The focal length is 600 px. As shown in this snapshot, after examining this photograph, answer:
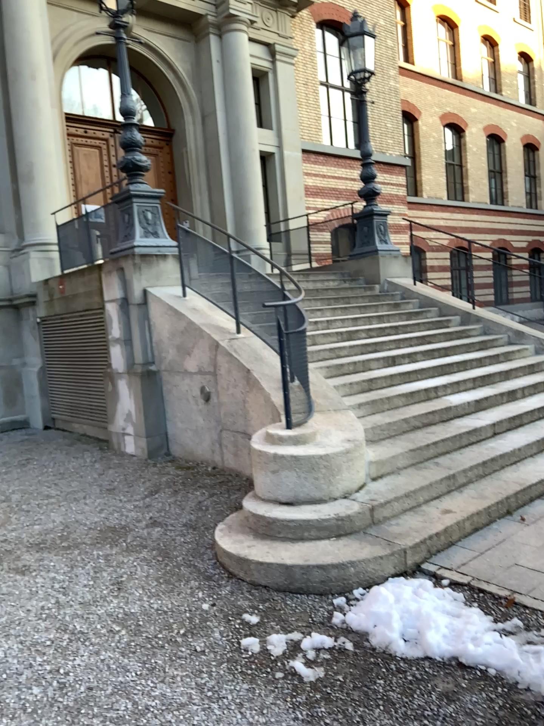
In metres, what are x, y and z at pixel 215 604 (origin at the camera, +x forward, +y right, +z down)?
(3.30, -0.30, 1.36)

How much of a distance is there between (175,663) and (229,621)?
40cm

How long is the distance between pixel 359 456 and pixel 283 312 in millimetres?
1161

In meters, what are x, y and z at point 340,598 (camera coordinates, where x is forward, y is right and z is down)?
(3.26, 0.37, 1.31)

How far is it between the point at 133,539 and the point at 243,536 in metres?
0.90

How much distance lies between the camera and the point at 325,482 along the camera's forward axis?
4.02 meters

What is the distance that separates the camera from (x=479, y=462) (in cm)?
472

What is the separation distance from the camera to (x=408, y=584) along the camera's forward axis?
329cm

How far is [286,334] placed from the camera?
423cm

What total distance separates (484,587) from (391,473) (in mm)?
1209

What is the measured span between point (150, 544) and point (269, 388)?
1.53m

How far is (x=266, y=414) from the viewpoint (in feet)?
16.2

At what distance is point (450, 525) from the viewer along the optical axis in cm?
388

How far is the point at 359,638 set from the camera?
114 inches

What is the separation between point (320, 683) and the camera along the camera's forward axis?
8.52ft

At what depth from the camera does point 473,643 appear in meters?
2.74

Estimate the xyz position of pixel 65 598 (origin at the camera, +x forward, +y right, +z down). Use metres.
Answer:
(3.44, -1.17, 1.38)
